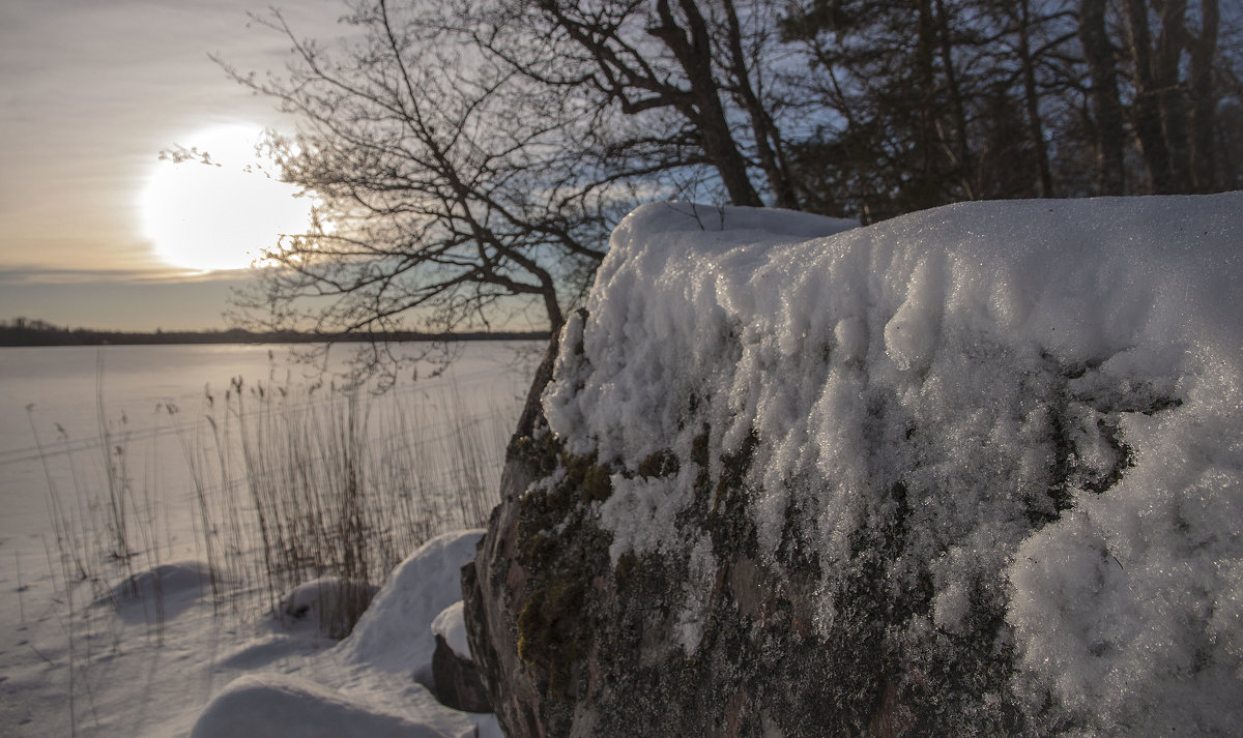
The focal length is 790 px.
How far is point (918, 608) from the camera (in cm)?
140.4
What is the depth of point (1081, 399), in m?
1.36
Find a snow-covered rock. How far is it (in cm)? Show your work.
Pixel: (456, 663)
Endpoints: (443, 609), (467, 711)
Size in pixels = sqrt((467 - 443)**2 + (711 - 609)**2) = 105 px
Actual size ~ 45.0 cm
Depth = focal length * actual size / size in pixels = 790 * 45.0 / 105 = 338.6 cm
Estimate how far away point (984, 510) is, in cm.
138.2
